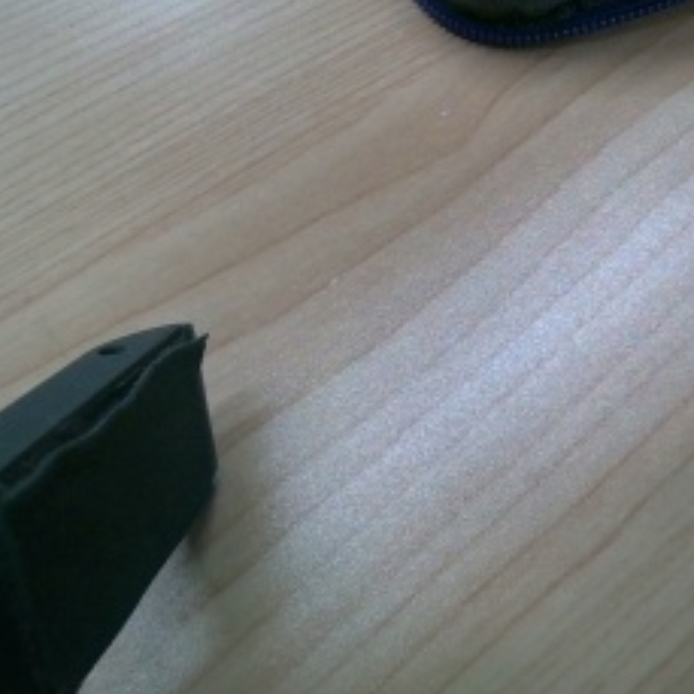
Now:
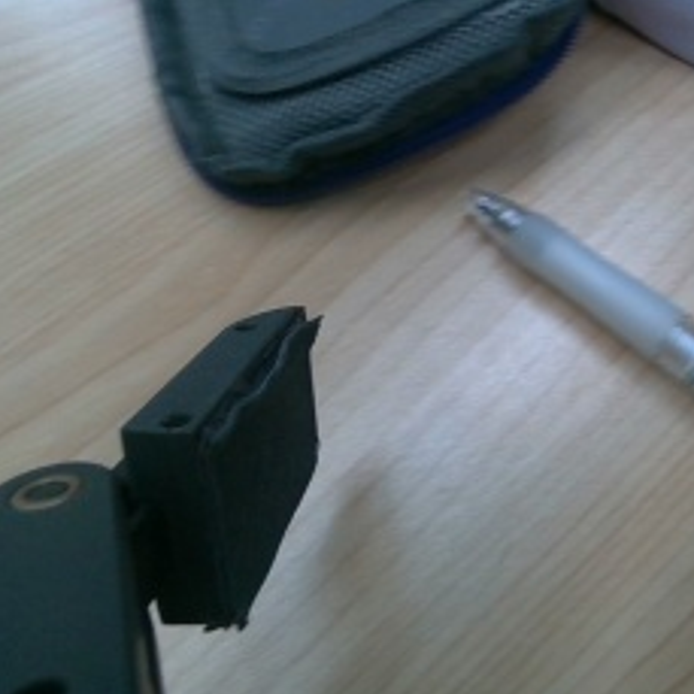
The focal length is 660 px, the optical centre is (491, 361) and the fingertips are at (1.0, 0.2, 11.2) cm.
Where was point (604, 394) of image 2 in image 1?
out of view
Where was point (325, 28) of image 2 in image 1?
out of view
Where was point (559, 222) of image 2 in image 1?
out of view
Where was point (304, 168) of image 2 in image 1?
[565, 1]
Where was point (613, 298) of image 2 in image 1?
out of view
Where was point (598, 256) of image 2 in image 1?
out of view
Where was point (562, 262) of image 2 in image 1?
out of view
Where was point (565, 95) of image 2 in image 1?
out of view
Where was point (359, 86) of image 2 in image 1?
out of view
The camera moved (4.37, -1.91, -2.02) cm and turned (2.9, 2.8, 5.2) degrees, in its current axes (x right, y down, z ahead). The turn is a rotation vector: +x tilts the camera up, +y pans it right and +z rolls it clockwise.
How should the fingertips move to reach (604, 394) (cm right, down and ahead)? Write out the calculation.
Same point in image 1: out of view, so can't triangulate
Estimated depth ≈ 13.4 cm
Right of the camera = (x − centre x) × depth ÷ focal length = (604 − 491) × 13.4 ÷ 660 = 2.3 cm
Down from the camera = (y − centre y) × depth ÷ focal length = (394 − 361) × 13.4 ÷ 660 = 0.7 cm
Offset = (right, down, depth) − fingertips = (2.3, 0.7, 13.4) − (1.0, 0.2, 11.2) = (1.3, 0.5, 2.2) cm
Between the fingers? no
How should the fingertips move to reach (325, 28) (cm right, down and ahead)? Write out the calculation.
Same point in image 1: out of view, so can't triangulate
Estimated depth ≈ 14.9 cm
Right of the camera = (x − centre x) × depth ÷ focal length = (325 − 491) × 14.9 ÷ 660 = -3.7 cm
Down from the camera = (y − centre y) × depth ÷ focal length = (28 − 361) × 14.9 ÷ 660 = -7.5 cm
Offset = (right, down, depth) − fingertips = (-3.7, -7.5, 14.9) − (1.0, 0.2, 11.2) = (-4.7, -7.7, 3.7) cm
Between the fingers? no
